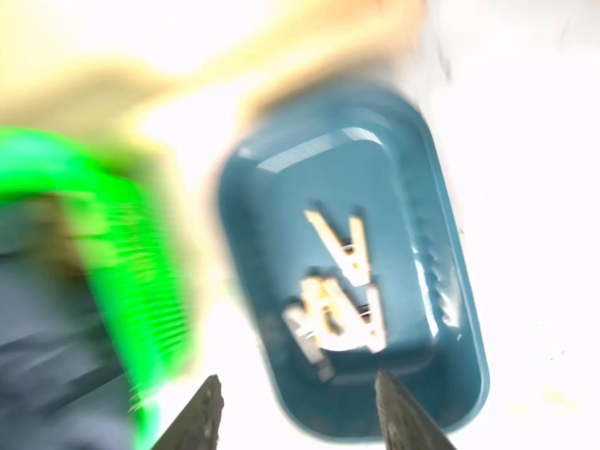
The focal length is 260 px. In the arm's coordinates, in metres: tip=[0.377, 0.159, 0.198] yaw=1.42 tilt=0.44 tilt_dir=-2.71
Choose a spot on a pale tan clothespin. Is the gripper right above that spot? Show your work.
Pale tan clothespin: at (353, 264)
Where the gripper would land: (339, 271)
Offset right in the image ≈ 0.014 m
Offset up in the image ≈ 0.008 m
Image right, in the arm's axes = (cos(yaw), sin(yaw)) = (cos(1.42), sin(1.42)) = (0.150, 0.989)
Image up, in the arm's axes = (-sin(yaw), cos(yaw)) = (-0.989, 0.150)
Move = offset right × image right + offset up × image up = 0.014 × (0.150, 0.989) + 0.008 × (-0.989, 0.150) = (-0.006, 0.015) m
Target = tip + move = (0.377, 0.159) + (-0.006, 0.015) = (0.371, 0.174) m
Length of the move = √((-0.006)² + 0.015²) = 0.016 m
Lined up (within 0.02 m)? 0.016 < 0.02, so yes
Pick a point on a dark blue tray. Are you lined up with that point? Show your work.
Dark blue tray: at (340, 153)
Where the gripper would land: (339, 271)
Offset right in the image ≈ -0.001 m
Offset up in the image ≈ 0.107 m
Image right, in the arm's axes = (cos(yaw), sin(yaw)) = (cos(1.42), sin(1.42)) = (0.150, 0.989)
Image up, in the arm's axes = (-sin(yaw), cos(yaw)) = (-0.989, 0.150)
Move = offset right × image right + offset up × image up = -0.001 × (0.150, 0.989) + 0.107 × (-0.989, 0.150) = (-0.106, 0.015) m
Target = tip + move = (0.377, 0.159) + (-0.106, 0.015) = (0.271, 0.174) m
Length of the move = √((-0.106)² + 0.015²) = 0.107 m
Lined up (within 0.02 m)? 0.107 ≥ 0.02, so no
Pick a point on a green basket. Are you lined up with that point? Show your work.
Green basket: at (10, 165)
Where the gripper would land: (339, 271)
Offset right in the image ≈ -0.293 m
Offset up in the image ≈ 0.093 m
Image right, in the arm's axes = (cos(yaw), sin(yaw)) = (cos(1.42), sin(1.42)) = (0.150, 0.989)
Image up, in the arm's axes = (-sin(yaw), cos(yaw)) = (-0.989, 0.150)
Move = offset right × image right + offset up × image up = -0.293 × (0.150, 0.989) + 0.093 × (-0.989, 0.150) = (-0.136, -0.276) m
Target = tip + move = (0.377, 0.159) + (-0.136, -0.276) = (0.241, -0.117) m
Length of the move = √((-0.136)² + (-0.276)²) = 0.308 m
Lined up (within 0.02 m)? 0.308 ≥ 0.02, so no
